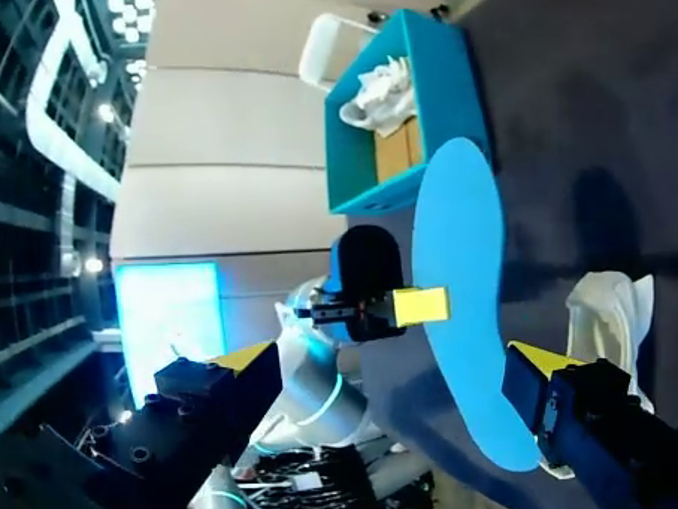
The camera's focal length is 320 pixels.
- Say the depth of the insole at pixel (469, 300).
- 180 mm
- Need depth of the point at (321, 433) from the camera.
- 394 mm
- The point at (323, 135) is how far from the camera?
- 2358 mm
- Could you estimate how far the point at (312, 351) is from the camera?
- 418 mm
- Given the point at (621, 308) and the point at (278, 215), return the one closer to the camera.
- the point at (621, 308)
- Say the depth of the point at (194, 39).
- 1648 mm
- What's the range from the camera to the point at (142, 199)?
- 1749 mm
